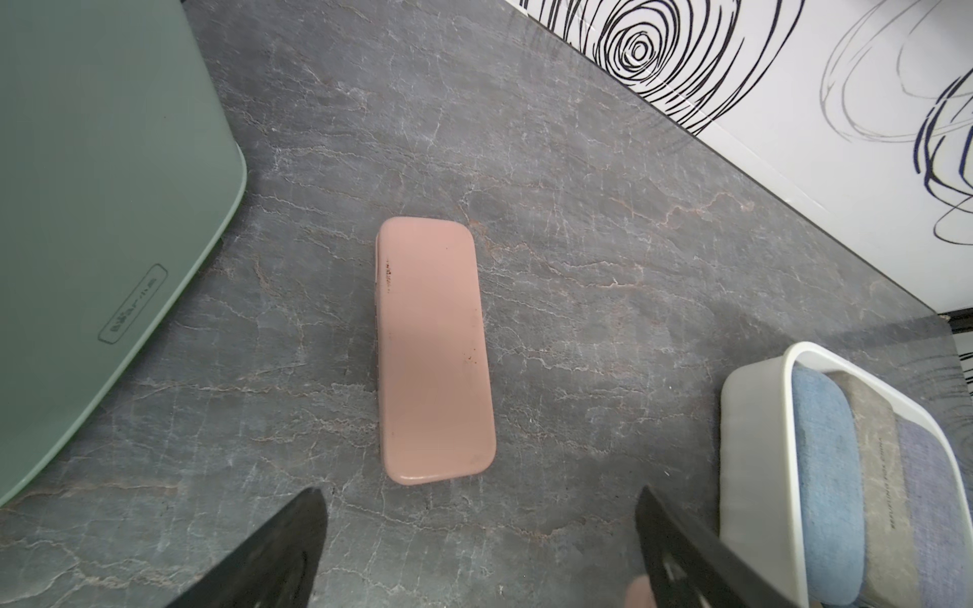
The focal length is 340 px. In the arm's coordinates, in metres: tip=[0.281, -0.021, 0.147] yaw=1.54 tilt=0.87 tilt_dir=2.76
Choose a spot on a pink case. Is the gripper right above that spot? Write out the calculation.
Pink case: pixel (437, 431)
Going straight down, the gripper lands at: (408, 465)
Error right in the picture ≈ 0.015 m
Error up in the picture ≈ 0.017 m
Picture right, in the arm's axes = (cos(yaw), sin(yaw)) = (cos(1.54), sin(1.54)) = (0.031, 1.000)
Picture up, in the arm's axes = (-sin(yaw), cos(yaw)) = (-1.000, 0.031)
Move = error right × picture right + error up × picture up = 0.015 × (0.031, 1.000) + 0.017 × (-1.000, 0.031) = (-0.017, 0.016) m
New position = tip + move = (0.281, -0.021) + (-0.017, 0.016) = (0.264, -0.005) m
Distance to move = √((-0.017)² + 0.016²) = 0.023 m
Lined up (within 0.02 m)? 0.023 ≥ 0.02, so no
